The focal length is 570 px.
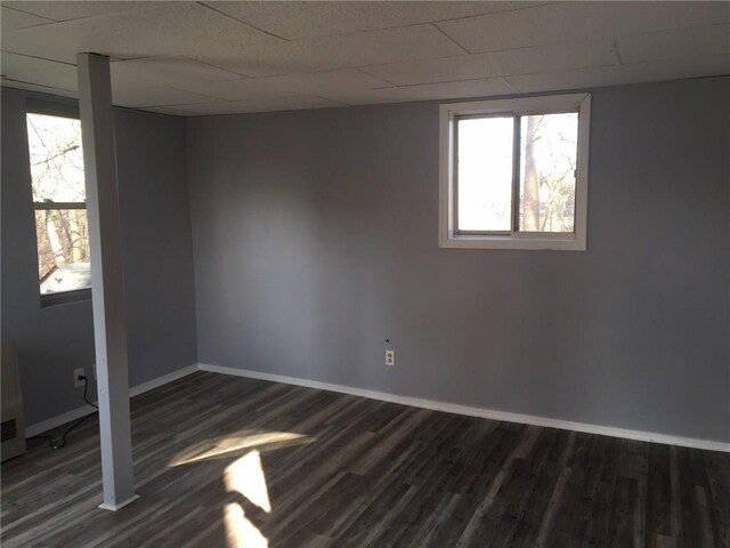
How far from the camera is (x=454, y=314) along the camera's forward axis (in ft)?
13.6

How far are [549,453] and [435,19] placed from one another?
2.62m

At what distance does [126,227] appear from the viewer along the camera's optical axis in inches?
177

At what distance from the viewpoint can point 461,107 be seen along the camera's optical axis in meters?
3.98

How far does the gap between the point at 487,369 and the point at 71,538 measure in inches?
107

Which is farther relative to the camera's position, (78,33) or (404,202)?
(404,202)

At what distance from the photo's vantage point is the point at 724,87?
10.8 ft

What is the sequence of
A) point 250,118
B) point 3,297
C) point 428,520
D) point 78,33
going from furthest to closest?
point 250,118 > point 3,297 > point 428,520 > point 78,33

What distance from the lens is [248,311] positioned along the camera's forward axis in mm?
5016

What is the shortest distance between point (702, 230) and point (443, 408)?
209 centimetres

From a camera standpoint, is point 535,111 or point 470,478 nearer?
point 470,478

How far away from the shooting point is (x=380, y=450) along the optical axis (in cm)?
363

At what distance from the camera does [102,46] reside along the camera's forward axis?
256 cm

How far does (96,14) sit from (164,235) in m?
2.91

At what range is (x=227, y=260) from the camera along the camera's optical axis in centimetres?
504

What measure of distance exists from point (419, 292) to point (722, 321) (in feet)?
6.35

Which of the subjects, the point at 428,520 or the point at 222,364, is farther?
the point at 222,364

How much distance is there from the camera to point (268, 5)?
200 cm

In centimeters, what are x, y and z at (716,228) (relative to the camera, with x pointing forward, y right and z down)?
(339, 209, -27)

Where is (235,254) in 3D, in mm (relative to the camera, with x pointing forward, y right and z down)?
(4996, -1132, -174)

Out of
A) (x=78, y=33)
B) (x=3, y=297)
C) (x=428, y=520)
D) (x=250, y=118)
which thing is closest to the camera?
(x=78, y=33)

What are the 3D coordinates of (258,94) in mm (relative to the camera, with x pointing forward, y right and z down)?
(3775, -704, -1187)

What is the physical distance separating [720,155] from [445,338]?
2.08 meters
